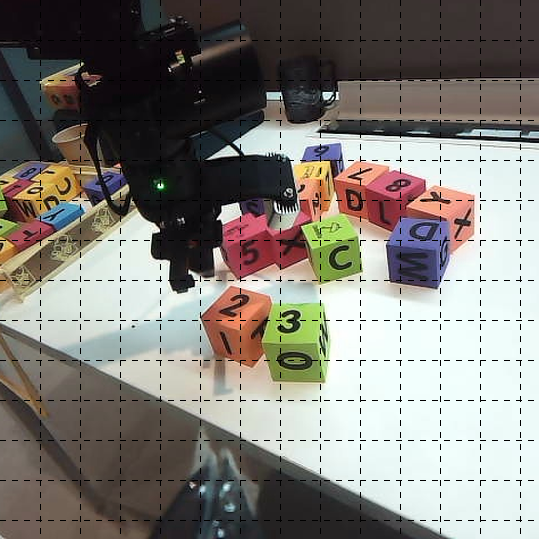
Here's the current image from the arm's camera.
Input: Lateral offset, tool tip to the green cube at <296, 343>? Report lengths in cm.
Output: right by 3.1 cm
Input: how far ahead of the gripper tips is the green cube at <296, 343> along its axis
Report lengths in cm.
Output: approximately 27.8 cm
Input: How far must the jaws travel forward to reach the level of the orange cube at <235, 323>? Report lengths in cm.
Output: approximately 31.5 cm
